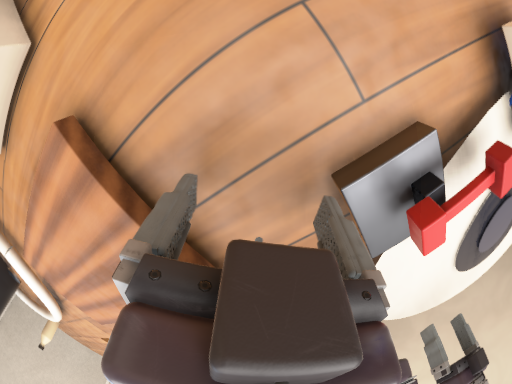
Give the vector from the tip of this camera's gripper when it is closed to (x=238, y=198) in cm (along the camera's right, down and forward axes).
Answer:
(-1.8, -0.1, 2.8)

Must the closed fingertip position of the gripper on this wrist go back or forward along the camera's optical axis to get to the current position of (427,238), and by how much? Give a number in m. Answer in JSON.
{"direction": "back", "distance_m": 0.047}

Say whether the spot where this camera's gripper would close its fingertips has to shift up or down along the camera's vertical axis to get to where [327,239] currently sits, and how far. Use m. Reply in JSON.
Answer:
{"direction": "down", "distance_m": 0.025}

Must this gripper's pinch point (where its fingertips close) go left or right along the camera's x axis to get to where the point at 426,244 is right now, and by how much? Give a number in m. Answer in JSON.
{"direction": "right", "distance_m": 0.122}

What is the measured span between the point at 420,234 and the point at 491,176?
0.091m

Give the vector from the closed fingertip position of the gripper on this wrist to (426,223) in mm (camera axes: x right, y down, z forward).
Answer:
(114, 15, -49)

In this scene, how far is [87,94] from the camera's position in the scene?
0.135 metres

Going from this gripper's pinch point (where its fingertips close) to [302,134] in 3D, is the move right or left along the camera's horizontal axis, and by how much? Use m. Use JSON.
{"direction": "right", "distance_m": 0.034}

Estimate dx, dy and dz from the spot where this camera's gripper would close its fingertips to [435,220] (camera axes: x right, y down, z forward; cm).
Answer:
(11.9, 1.3, -5.3)

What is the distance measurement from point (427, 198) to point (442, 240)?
36 mm

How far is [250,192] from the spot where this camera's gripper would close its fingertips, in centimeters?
2.6

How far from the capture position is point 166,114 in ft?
0.488

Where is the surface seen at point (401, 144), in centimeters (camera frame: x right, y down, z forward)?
(11.5, -3.8, 13.6)

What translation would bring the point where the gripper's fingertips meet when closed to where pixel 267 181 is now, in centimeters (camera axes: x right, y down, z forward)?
(0.7, -1.5, 1.9)

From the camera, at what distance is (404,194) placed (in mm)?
148

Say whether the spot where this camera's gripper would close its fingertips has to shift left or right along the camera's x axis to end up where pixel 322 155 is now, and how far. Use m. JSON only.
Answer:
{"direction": "right", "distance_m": 0.052}

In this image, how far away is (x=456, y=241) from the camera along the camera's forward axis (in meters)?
0.185

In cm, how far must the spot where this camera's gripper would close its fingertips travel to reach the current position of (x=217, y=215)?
5.6

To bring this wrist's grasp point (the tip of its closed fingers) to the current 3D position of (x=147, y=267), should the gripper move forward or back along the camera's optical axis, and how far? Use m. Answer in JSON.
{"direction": "back", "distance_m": 0.095}
